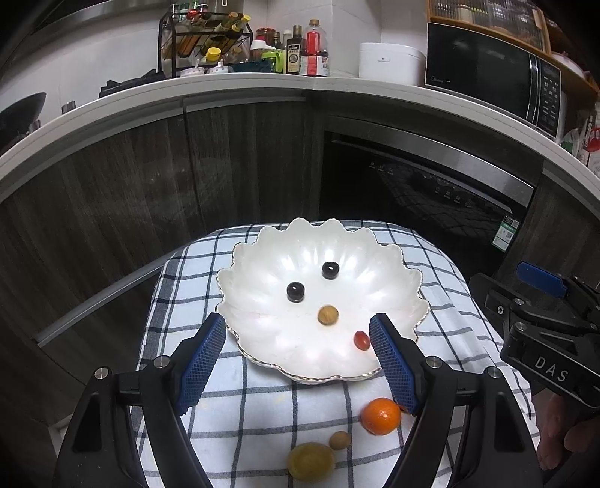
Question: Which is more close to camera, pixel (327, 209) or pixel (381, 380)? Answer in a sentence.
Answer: In this photo, of pixel (327, 209) and pixel (381, 380), the one closer to the camera is pixel (381, 380).

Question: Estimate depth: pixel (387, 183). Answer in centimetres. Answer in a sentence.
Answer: By my estimate, pixel (387, 183) is 56.9 cm from the camera.

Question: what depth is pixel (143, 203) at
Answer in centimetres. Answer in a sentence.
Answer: The image puts pixel (143, 203) at a depth of 39.7 cm.

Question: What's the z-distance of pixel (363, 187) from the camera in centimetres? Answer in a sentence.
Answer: The distance between the lens and pixel (363, 187) is 63.0 cm.

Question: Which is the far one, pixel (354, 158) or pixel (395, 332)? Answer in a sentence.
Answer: Given pixel (354, 158) and pixel (395, 332), the farther one from the lens is pixel (354, 158).

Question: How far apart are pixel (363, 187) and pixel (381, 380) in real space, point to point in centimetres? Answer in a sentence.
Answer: The actual distance between pixel (363, 187) and pixel (381, 380) is close to 52.7 cm.

